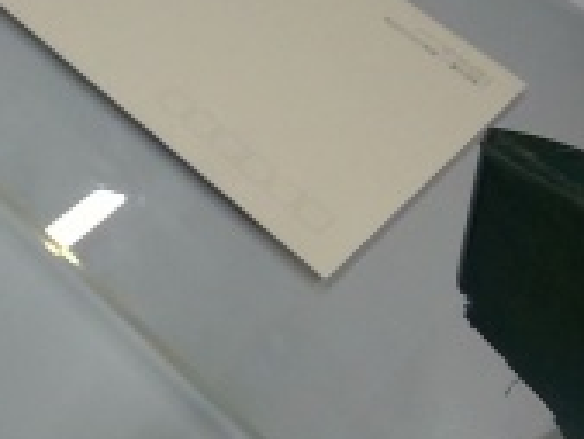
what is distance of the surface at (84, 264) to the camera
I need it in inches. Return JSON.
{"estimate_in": 6.9}

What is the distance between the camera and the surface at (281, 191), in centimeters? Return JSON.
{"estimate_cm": 21.5}

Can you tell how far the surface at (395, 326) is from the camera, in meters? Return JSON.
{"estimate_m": 0.199}

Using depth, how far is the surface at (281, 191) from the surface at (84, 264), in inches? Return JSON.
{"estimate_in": 2.5}

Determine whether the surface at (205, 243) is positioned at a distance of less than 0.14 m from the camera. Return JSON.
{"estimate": false}

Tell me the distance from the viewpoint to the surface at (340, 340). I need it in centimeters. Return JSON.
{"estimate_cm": 18.9}

